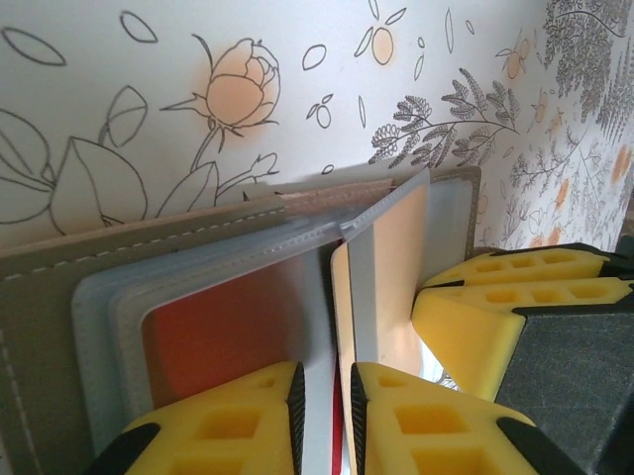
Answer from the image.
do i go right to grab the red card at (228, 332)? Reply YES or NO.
NO
